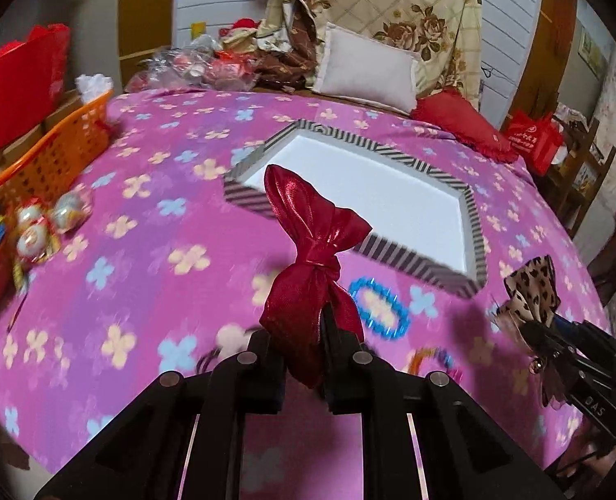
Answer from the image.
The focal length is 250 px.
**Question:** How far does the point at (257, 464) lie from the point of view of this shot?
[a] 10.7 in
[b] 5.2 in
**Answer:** b

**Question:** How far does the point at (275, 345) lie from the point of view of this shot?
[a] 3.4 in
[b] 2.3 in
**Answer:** a

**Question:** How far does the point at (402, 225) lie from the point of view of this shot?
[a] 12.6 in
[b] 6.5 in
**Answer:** a

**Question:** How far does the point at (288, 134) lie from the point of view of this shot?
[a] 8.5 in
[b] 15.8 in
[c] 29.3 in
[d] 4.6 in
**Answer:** b

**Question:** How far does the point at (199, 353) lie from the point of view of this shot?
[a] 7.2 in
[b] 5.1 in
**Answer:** a

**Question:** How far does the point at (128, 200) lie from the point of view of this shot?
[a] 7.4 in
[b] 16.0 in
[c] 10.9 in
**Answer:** c

